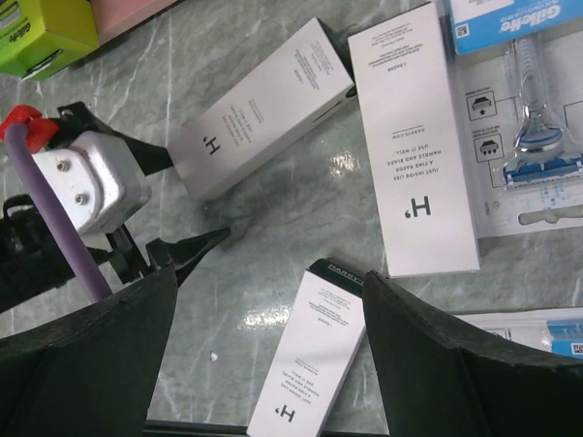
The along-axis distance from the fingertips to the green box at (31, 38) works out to 25.5 centimeters.
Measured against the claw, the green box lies left.
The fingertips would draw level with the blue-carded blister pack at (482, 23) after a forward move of 16.0 centimeters.
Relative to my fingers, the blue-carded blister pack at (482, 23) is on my right.
